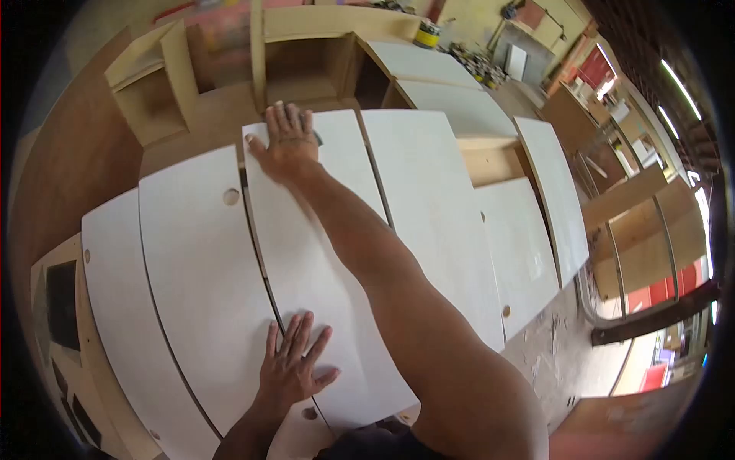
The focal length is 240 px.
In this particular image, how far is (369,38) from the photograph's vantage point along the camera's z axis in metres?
1.14

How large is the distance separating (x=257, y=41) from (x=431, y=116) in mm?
1306

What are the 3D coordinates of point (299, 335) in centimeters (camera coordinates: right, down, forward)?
(-11.8, 18.3, 35.4)

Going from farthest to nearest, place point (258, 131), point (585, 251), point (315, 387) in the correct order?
point (585, 251) > point (258, 131) > point (315, 387)

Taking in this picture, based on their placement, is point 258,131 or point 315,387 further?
point 258,131

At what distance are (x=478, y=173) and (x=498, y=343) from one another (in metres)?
0.51

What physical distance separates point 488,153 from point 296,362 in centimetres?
76.1

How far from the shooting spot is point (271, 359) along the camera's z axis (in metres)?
0.32

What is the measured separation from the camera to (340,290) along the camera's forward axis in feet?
1.32

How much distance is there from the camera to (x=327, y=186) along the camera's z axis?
33.1cm

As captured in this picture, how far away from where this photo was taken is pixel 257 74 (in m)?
1.19

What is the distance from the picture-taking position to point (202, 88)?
1535 millimetres

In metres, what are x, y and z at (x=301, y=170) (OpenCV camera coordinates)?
(-0.107, -0.089, 0.356)

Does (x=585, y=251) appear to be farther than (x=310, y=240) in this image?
Yes

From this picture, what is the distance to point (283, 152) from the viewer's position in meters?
0.37

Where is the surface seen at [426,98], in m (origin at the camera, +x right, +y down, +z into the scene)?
(0.268, -0.594, 0.955)

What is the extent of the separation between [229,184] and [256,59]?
4.325 ft

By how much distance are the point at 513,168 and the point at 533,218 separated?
1.258 ft

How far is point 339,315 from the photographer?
1.303 ft

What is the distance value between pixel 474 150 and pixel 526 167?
260mm

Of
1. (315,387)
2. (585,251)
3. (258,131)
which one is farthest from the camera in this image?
(585,251)

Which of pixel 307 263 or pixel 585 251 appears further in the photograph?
pixel 585 251

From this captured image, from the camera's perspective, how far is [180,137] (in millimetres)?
1406
